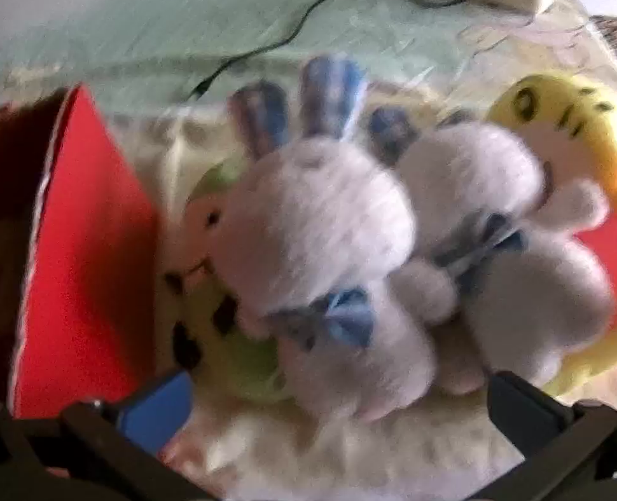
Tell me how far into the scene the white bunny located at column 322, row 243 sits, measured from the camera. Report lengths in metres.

Roughly 0.164m.

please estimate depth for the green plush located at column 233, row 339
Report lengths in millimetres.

Roughly 221mm.

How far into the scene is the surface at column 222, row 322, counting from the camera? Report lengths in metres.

Roughly 0.221m.

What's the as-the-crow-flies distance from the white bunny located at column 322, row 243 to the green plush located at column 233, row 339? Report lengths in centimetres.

Roughly 8.2cm.

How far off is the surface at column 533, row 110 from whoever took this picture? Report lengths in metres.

Roughly 0.222m.

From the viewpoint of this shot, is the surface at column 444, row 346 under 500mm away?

Yes.

